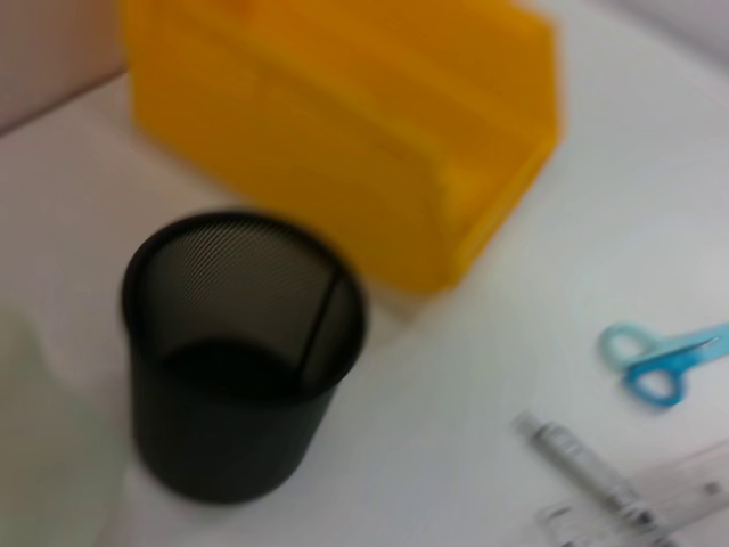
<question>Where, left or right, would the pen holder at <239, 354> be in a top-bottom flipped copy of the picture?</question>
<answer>left</answer>
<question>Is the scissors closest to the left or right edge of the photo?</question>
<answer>right</answer>
